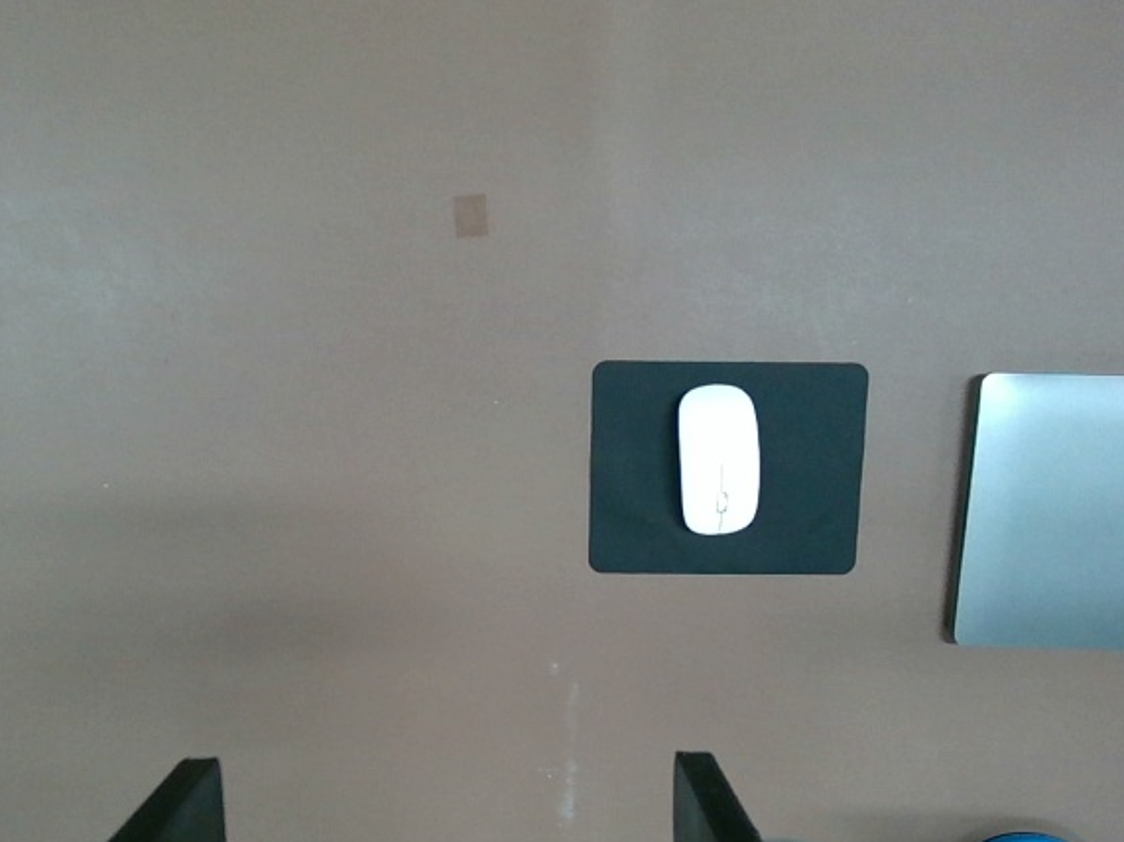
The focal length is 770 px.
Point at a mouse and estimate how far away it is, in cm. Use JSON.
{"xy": [719, 441], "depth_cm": 55.9}
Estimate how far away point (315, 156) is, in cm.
54.8
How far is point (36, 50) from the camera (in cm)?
53.8
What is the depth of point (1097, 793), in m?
0.62
